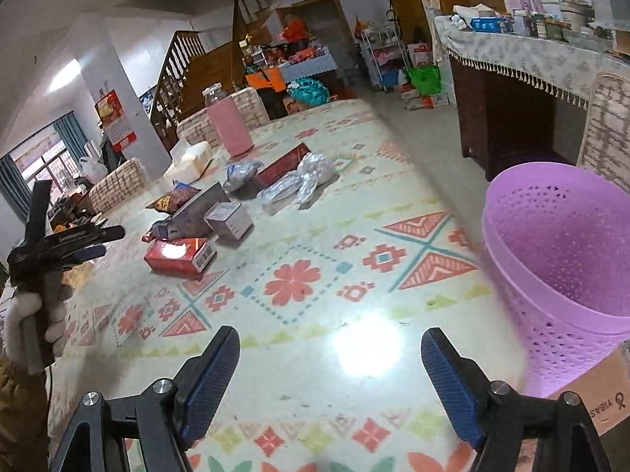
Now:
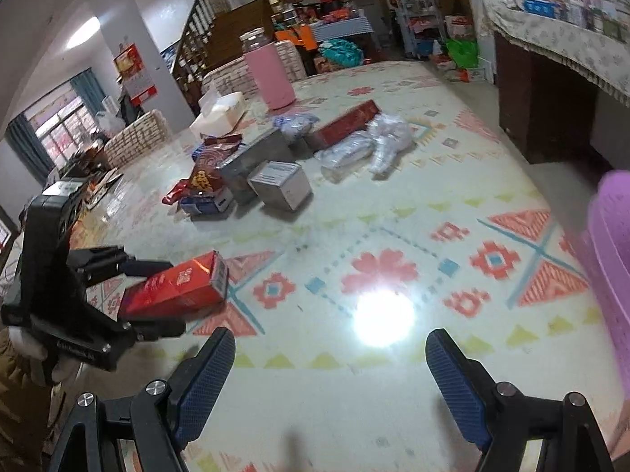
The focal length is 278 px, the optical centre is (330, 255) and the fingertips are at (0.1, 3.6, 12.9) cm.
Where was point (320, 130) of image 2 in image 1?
[259, 173]
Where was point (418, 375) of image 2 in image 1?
[311, 347]
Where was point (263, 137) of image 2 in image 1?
[215, 183]
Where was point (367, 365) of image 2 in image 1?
[276, 343]
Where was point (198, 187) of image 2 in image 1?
[168, 226]
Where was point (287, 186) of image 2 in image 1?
[231, 220]
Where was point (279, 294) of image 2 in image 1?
[222, 300]
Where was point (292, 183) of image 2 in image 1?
[234, 218]
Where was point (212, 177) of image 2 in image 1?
[177, 217]
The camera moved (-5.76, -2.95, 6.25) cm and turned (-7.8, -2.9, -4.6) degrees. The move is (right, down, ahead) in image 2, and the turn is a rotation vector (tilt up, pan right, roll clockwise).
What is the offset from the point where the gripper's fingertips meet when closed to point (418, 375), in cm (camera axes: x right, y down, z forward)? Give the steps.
In image 1: (311, 347)
Lens distortion: too large to triangulate
Depth by eye ~ 14.3 cm
Right of the camera ~ 5.1 cm
Down from the camera ~ 6.9 cm
Offset = (right, down, depth) - fingertips = (5.1, 6.9, 14.3) - (0.1, 3.6, 12.9) = (5.0, 3.3, 1.4) cm
Would closing now pinch that exact spot? no
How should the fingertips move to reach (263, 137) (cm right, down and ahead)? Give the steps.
In image 1: (215, 183)
Lens distortion: too large to triangulate
Depth by eye ~ 28.7 cm
Right of the camera ~ -7.5 cm
Down from the camera ~ -13.3 cm
Offset = (right, down, depth) - fingertips = (-7.5, -13.3, 28.7) - (0.1, 3.6, 12.9) = (-7.6, -16.9, 15.8) cm
Would closing now pinch that exact spot? no
